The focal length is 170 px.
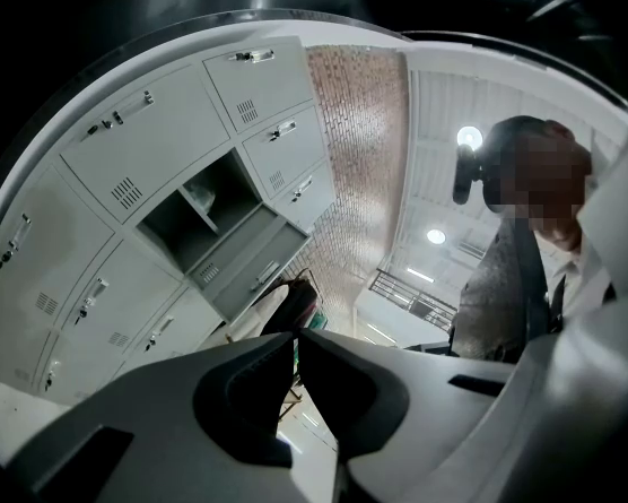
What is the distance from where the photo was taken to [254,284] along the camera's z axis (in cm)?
54.7

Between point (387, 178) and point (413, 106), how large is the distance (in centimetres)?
165.6

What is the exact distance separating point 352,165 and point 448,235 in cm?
391.9

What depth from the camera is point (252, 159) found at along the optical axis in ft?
1.81

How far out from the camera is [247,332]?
1114 millimetres

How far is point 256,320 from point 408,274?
19.016ft

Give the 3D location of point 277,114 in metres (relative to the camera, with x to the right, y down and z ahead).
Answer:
(-0.129, -0.524, 0.536)

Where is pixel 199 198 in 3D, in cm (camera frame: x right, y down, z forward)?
(-45.0, -21.2, 57.0)

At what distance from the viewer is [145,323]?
0.43m

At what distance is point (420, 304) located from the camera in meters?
4.63

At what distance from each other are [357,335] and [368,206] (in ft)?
12.71

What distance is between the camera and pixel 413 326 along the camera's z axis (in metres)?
4.00

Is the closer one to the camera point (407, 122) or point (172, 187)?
point (172, 187)

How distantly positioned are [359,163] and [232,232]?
1904mm

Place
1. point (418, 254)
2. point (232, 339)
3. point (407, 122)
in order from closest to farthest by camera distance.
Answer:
1. point (232, 339)
2. point (407, 122)
3. point (418, 254)

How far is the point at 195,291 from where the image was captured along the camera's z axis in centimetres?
57.6

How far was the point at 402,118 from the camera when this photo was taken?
2.52 metres

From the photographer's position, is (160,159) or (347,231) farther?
(347,231)

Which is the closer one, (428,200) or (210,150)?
(210,150)

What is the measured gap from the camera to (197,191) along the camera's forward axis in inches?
22.69

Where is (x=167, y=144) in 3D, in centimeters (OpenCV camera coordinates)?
(-39.1, -29.6, 31.9)

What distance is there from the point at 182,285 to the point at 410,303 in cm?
557.3

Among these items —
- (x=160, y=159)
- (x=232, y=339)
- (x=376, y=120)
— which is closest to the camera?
(x=160, y=159)
